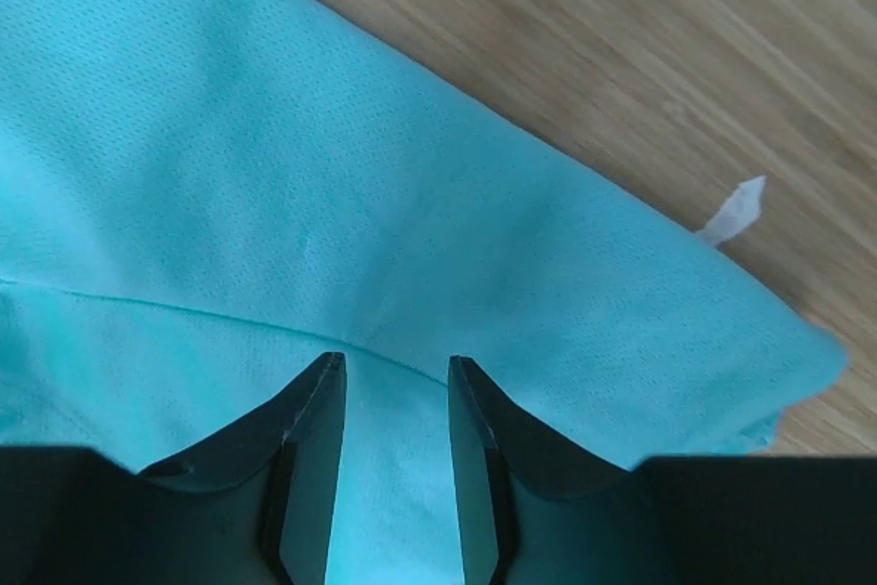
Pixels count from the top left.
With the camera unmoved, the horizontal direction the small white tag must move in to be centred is left.
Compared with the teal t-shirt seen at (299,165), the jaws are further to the right in the image.
